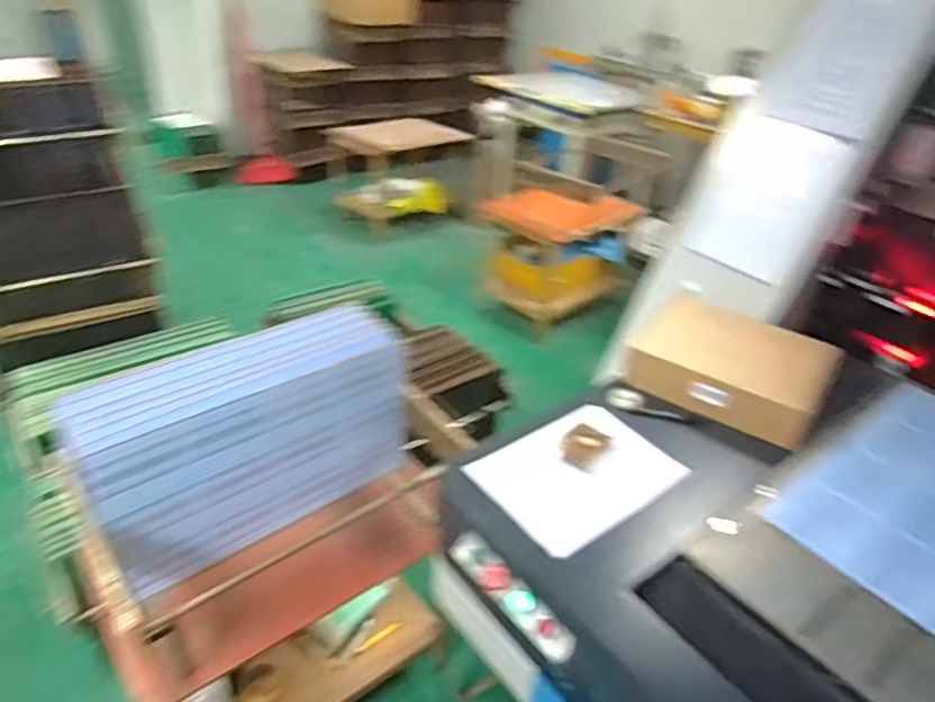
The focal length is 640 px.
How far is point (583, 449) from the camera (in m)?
1.069
